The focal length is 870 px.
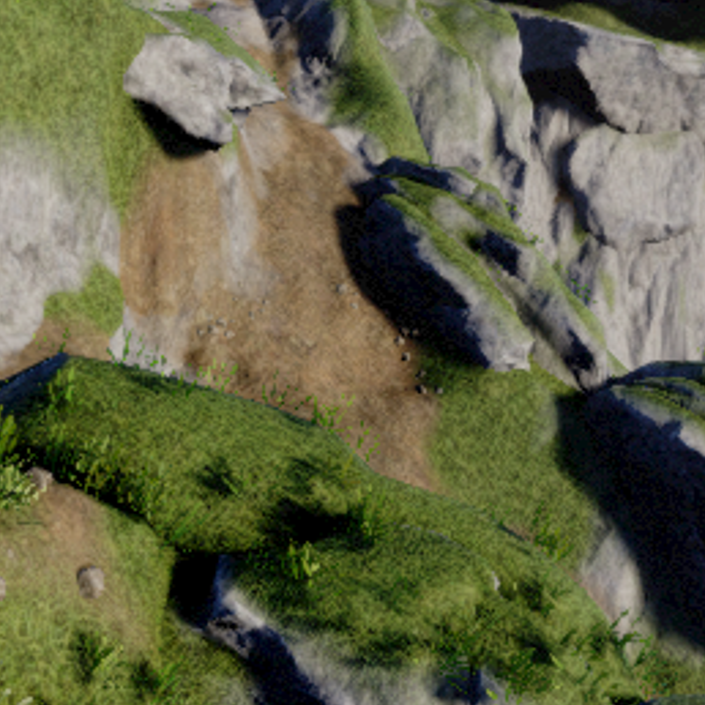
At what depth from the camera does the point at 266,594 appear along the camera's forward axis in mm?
10524

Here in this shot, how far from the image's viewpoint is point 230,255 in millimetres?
24073

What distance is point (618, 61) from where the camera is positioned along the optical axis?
5450 centimetres

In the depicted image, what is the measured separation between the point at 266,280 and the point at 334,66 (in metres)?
12.7

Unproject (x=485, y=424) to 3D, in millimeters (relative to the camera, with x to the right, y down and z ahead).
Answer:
(3276, 1649, 24598)

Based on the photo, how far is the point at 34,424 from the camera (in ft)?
37.2

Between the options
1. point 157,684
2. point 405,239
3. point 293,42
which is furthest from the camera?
point 293,42

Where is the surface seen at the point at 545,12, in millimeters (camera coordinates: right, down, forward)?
(12487, -22319, 56496)

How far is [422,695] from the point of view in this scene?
1056 centimetres

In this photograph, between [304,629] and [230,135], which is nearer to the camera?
[304,629]

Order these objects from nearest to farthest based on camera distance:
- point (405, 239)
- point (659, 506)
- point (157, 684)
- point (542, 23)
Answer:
point (157, 684)
point (659, 506)
point (405, 239)
point (542, 23)

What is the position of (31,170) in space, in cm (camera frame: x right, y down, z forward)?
(-747, -419, 1913)

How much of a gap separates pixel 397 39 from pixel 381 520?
38.7 metres

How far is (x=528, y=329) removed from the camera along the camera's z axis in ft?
87.9

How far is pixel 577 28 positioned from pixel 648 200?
11.6 metres

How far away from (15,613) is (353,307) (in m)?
17.8

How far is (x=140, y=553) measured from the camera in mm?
10536

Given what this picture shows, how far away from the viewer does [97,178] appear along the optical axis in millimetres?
20628

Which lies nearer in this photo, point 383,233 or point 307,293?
point 307,293

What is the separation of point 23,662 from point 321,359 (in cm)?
1593

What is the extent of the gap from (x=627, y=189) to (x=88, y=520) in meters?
52.1

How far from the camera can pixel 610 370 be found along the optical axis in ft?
155
